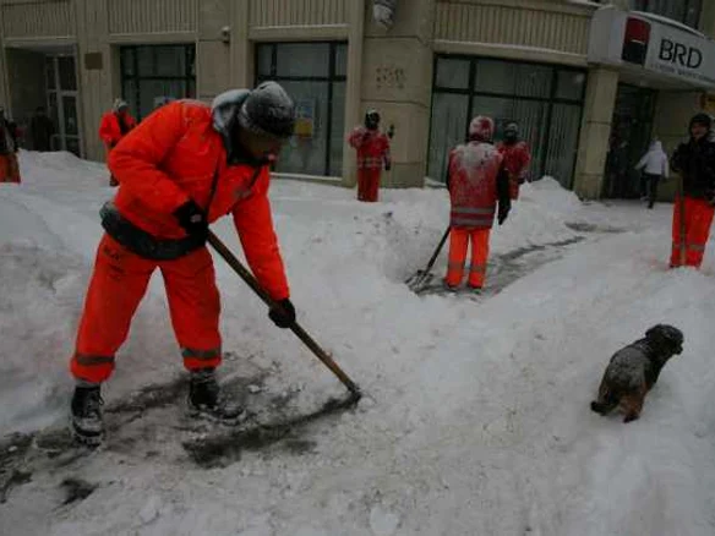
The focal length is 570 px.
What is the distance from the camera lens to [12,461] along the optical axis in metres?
2.76

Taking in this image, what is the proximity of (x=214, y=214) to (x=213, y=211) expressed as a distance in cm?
3

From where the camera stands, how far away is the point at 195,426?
3176 millimetres

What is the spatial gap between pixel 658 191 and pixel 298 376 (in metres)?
16.0

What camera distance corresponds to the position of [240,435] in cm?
314

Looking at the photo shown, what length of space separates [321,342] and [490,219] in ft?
8.56

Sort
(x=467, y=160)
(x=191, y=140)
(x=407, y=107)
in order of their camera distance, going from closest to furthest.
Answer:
(x=191, y=140) < (x=467, y=160) < (x=407, y=107)

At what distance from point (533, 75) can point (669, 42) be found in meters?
3.48

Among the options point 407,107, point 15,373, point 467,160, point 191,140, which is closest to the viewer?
point 191,140

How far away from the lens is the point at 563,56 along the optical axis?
40.4 feet

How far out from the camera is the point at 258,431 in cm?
319

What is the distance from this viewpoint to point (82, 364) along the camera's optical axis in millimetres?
2945

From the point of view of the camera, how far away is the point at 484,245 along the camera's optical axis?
594 cm

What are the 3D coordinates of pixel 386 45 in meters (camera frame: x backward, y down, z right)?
(-11.62, -4.56, 0.60)

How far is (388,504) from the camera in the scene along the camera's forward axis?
260cm

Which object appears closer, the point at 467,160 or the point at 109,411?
the point at 109,411

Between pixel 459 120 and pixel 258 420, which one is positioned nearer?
pixel 258 420

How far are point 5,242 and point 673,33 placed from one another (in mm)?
14513

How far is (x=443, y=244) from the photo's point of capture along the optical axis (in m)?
7.07

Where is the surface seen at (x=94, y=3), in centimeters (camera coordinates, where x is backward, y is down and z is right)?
(-1448, -665, -657)

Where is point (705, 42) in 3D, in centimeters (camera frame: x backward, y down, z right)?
(-1398, -569, 878)

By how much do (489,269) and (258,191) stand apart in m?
4.39

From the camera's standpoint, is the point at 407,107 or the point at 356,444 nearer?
the point at 356,444
